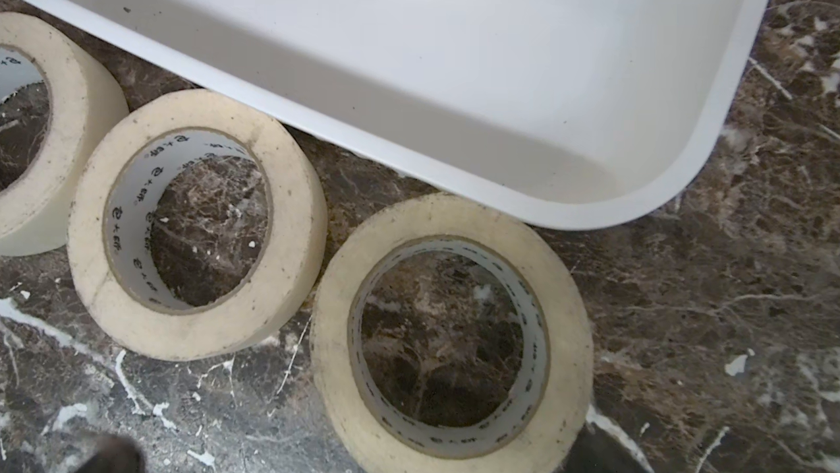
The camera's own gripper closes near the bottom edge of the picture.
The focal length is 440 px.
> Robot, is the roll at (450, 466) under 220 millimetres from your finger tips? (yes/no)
Yes.
